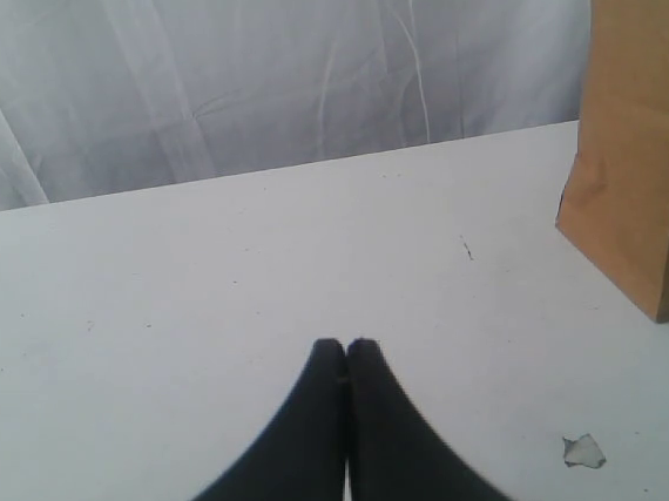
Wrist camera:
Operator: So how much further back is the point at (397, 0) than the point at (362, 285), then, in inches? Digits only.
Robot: 8.0
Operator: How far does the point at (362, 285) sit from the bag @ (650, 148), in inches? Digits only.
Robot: 8.7
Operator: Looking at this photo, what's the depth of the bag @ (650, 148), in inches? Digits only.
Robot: 12.6
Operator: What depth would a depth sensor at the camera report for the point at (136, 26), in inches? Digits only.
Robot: 27.0
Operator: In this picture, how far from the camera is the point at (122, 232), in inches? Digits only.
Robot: 24.8
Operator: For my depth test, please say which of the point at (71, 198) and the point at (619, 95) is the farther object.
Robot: point at (71, 198)
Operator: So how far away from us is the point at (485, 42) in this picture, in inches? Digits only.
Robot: 26.7
